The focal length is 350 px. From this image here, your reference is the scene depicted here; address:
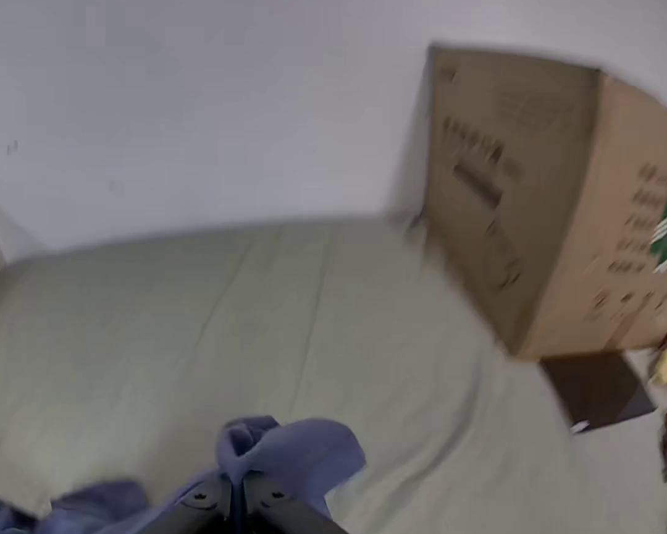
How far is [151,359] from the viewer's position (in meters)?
0.561

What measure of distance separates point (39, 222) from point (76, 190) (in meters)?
0.214

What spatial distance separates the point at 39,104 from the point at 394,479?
1252mm

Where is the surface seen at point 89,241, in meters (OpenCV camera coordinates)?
(-0.803, -0.113, 0.983)

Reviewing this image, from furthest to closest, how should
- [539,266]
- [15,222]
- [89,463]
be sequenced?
[15,222] → [539,266] → [89,463]

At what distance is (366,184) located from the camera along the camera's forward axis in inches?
40.70

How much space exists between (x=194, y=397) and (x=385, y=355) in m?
0.332

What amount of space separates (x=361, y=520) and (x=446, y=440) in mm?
175

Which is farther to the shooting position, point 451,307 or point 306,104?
point 306,104

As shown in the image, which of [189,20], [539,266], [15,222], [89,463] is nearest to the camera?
[89,463]

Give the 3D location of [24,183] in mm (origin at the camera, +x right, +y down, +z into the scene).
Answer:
(-972, -329, 823)

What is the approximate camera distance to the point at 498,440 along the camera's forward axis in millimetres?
465

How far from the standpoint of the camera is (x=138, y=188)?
3.039 feet

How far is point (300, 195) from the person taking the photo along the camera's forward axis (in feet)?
3.359

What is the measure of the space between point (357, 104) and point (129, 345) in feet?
2.686

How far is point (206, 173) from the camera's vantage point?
0.944 m

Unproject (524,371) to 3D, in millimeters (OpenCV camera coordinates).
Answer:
(361, 172, 581)

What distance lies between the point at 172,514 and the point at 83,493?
0.468 metres

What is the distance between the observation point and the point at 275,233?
0.969 meters

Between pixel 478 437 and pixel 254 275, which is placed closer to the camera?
pixel 478 437

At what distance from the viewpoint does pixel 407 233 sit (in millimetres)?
985

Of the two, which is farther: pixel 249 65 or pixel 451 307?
pixel 249 65

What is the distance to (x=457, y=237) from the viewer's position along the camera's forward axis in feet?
2.829
